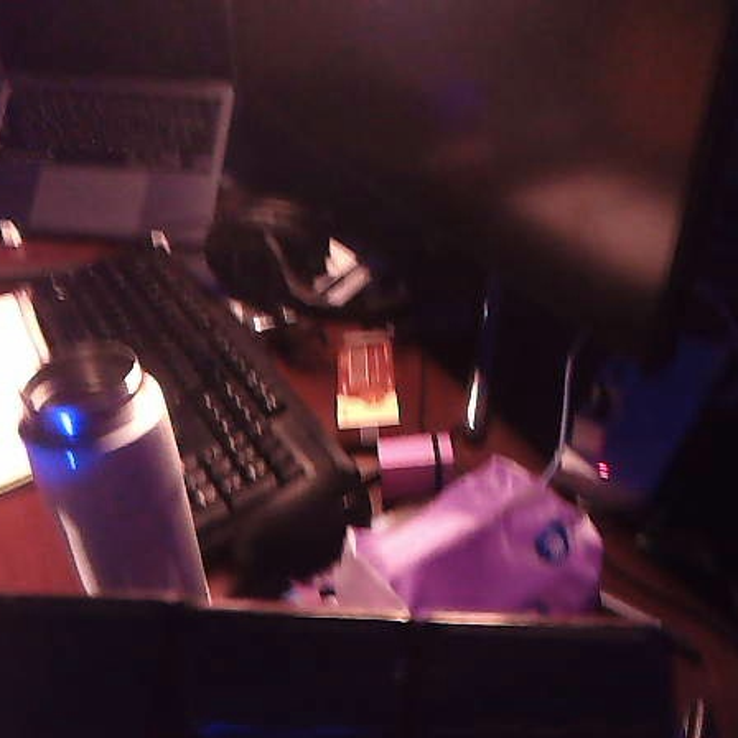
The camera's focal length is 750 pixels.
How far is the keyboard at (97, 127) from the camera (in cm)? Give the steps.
Real size ≈ 27.1 cm
Edge pixels: (3, 121), (214, 135)
Apparent size = √((214 - 3)² + (135 - 121)²) = 211 px
Depth = focal length · real size / apparent size = 750 · 27.1 / 211 = 96.3 cm
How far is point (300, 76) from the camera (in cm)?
79.0
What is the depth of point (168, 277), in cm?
76.5
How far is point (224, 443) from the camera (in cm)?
57.2
